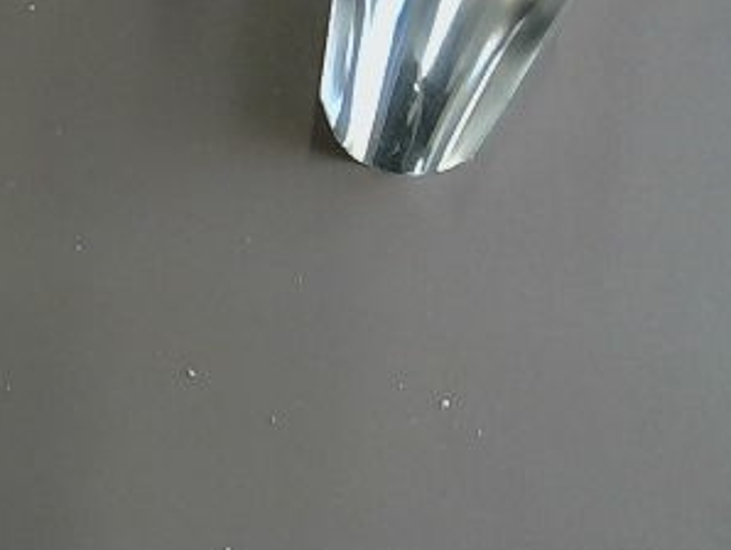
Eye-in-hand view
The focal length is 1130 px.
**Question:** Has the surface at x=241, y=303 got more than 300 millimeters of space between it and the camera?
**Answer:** Yes

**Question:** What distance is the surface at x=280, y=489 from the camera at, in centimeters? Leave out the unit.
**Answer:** 45

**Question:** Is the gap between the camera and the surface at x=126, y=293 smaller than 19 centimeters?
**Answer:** No

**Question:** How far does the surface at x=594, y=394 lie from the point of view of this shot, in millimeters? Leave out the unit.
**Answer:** 476

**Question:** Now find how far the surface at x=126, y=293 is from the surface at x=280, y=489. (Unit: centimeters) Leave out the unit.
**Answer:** 10

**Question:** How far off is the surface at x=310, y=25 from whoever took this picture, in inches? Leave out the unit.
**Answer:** 19

